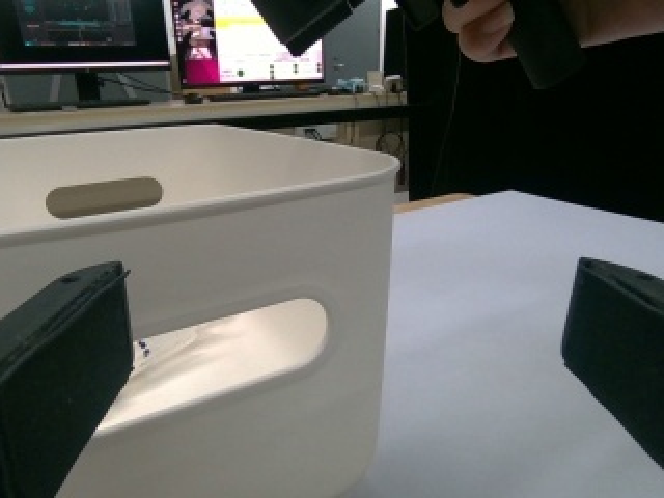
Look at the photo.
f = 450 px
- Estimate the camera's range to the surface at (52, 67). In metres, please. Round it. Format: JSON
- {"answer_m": 1.4}
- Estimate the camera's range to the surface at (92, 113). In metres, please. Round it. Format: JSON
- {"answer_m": 1.3}
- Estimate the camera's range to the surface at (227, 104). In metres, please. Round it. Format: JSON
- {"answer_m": 1.5}
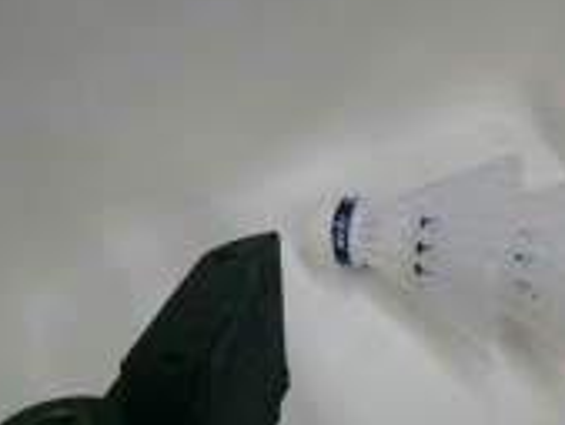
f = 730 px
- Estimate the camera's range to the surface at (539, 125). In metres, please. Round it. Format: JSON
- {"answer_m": 0.3}
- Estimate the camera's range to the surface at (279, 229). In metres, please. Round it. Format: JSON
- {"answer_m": 0.3}
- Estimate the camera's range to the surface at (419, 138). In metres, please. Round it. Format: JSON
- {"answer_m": 0.3}
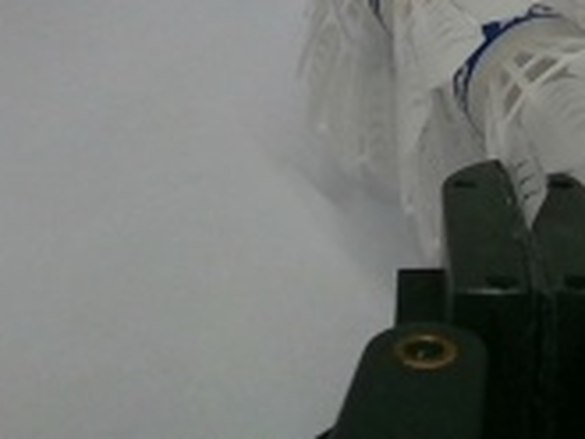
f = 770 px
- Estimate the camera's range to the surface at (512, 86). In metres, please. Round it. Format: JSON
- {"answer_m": 0.1}
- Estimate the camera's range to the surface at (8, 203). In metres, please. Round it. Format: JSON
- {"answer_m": 0.2}
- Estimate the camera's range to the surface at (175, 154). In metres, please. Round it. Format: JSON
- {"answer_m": 0.2}
